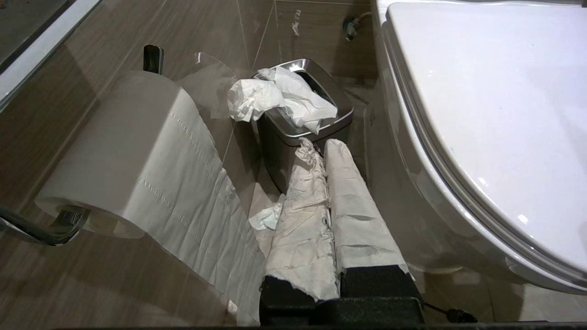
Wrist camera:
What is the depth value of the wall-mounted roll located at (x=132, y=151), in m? 0.173 metres
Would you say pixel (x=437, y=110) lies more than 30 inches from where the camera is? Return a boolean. false
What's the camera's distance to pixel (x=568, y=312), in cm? 63.1 centimetres
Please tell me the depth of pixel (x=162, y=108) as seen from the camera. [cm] 19.2 centimetres
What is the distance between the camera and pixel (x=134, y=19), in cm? 27.6 centimetres
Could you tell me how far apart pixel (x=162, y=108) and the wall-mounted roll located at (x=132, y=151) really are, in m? 0.035 metres
